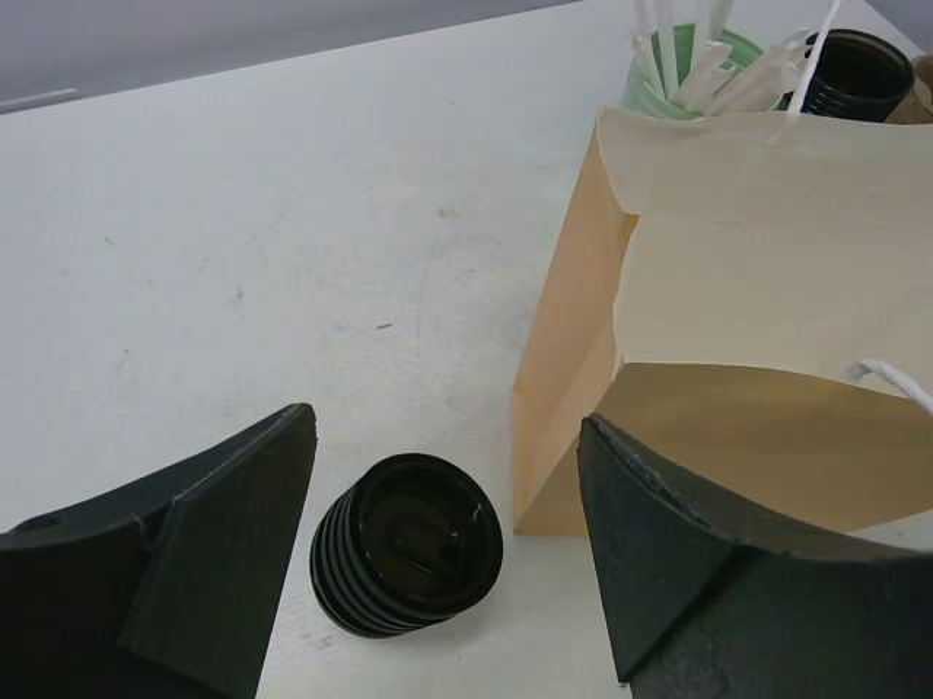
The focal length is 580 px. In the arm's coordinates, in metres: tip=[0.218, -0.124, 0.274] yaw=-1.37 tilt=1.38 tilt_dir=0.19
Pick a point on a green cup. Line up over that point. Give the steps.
Green cup: at (639, 98)
Where the gripper would land: (439, 550)
Error right in the picture ≈ 0.128 m
Error up in the picture ≈ 0.289 m
Picture right, in the arm's axes = (cos(yaw), sin(yaw)) = (cos(-1.37), sin(-1.37)) = (0.199, -0.980)
Picture up, in the arm's axes = (-sin(yaw), cos(yaw)) = (0.980, 0.199)
Move = error right * picture right + error up * picture up = 0.128 * (0.199, -0.980) + 0.289 * (0.980, 0.199) = (0.309, -0.068) m
Goal = tip + move = (0.218, -0.124) + (0.309, -0.068) = (0.527, -0.192) m
Length of the move = sqrt(0.309^2 + (-0.068)^2) = 0.316 m
Lined up before the move (within 0.02 m)? 0.316 >= 0.02, so no
